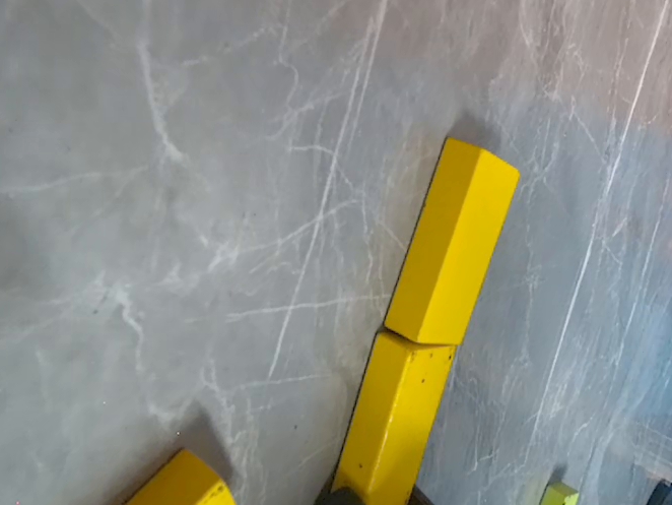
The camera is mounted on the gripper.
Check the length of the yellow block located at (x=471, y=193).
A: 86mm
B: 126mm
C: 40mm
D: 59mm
D
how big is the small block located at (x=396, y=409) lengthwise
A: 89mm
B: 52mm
B
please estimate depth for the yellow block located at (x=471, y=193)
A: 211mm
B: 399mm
A
